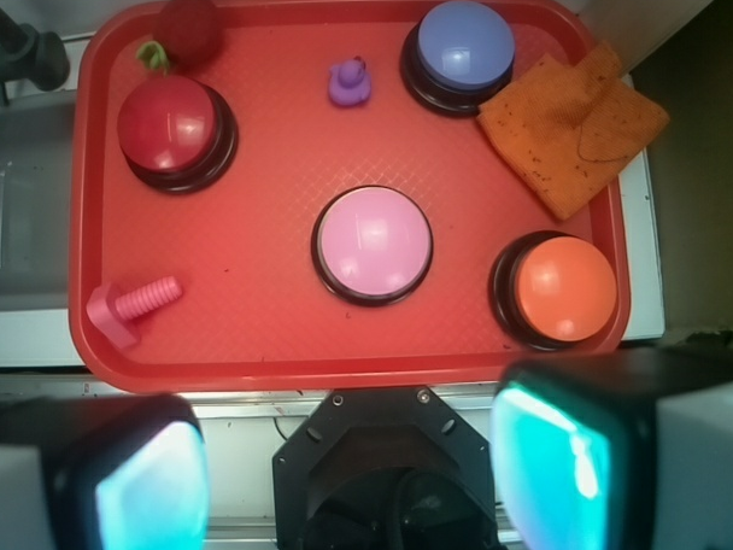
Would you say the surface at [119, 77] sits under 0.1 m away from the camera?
No.
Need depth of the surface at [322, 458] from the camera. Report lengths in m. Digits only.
0.245
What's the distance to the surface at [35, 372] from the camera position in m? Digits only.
0.266
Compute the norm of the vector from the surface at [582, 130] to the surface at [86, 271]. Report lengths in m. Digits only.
0.367
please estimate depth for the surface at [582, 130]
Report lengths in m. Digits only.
0.284
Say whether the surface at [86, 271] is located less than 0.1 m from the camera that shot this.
No.
